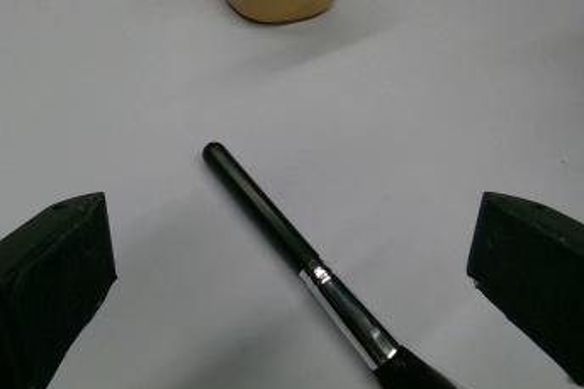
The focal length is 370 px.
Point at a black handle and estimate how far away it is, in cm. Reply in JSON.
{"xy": [296, 250], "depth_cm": 15.4}
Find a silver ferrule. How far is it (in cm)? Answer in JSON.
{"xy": [376, 345], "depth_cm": 13.8}
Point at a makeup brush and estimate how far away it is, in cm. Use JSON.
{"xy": [416, 386], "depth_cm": 13.1}
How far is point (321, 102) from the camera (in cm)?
21.1
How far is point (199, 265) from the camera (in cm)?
15.3
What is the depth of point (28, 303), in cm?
6.2
